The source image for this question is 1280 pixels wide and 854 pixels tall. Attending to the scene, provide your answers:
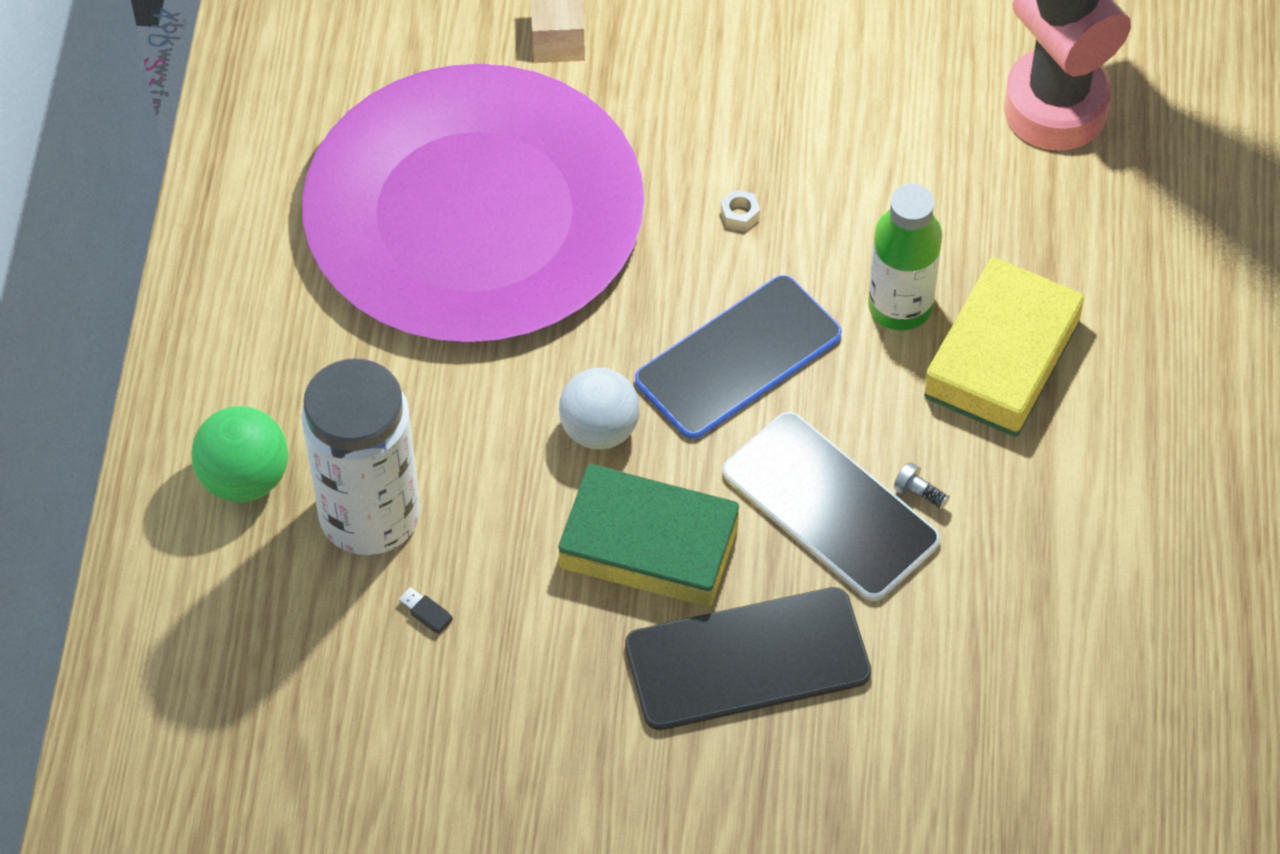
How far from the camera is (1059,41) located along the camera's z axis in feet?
7.486

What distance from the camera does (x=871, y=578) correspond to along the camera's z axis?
218.5 centimetres

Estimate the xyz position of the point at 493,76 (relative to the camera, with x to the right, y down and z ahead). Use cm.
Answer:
(-11.0, -26.3, 240.3)

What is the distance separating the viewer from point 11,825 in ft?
8.994

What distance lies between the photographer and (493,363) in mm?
2288

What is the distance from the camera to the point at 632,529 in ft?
7.158

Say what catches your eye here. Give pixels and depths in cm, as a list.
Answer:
- nut (742, 202): 235.4 cm
- bottle (905, 260): 222.7 cm

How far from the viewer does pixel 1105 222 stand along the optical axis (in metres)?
2.351

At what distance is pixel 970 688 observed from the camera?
214.9 centimetres

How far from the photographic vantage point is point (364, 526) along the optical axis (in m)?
2.165

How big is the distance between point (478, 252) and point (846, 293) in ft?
0.885

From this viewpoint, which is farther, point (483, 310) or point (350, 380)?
point (483, 310)

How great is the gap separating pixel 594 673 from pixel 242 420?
0.297 m

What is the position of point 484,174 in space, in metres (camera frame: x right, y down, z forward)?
(-0.115, -0.187, 2.371)

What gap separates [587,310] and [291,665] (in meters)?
0.349

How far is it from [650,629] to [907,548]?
0.187 metres

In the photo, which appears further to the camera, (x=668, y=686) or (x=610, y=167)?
(x=610, y=167)
